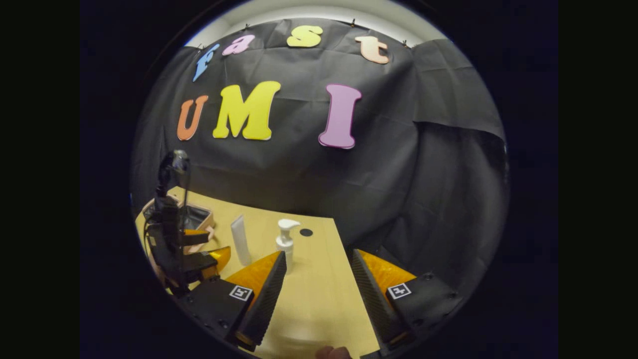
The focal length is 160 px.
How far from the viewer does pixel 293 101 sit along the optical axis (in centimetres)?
58.5

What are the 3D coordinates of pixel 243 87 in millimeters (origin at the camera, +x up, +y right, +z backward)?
(525, -377, -568)

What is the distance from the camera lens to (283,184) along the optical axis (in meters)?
0.695

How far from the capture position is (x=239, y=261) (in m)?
0.357

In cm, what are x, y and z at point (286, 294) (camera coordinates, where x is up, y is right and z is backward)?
(-32.2, -8.5, -29.3)

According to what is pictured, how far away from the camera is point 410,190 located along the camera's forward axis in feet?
2.613

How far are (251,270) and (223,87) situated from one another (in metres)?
0.922

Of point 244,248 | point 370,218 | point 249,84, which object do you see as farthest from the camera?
point 370,218

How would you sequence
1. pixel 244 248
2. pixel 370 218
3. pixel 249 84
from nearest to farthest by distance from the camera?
pixel 244 248 < pixel 249 84 < pixel 370 218

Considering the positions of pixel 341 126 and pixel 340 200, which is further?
pixel 340 200

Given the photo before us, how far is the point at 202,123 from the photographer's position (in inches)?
23.81

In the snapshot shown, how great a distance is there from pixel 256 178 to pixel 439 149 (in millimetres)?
930

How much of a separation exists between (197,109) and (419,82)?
1.372 metres

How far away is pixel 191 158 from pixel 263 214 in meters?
0.544

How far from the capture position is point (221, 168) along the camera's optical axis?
0.655 metres

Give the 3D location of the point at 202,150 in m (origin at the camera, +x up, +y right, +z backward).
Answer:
(0.188, -0.610, -0.632)

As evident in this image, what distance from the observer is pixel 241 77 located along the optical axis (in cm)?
55.3

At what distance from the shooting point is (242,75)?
550 millimetres

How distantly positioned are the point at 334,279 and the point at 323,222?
369 millimetres

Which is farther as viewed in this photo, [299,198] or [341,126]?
[299,198]

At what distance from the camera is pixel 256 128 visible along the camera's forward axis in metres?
0.611

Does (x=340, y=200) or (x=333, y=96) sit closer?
(x=333, y=96)

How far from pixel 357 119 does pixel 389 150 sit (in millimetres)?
248
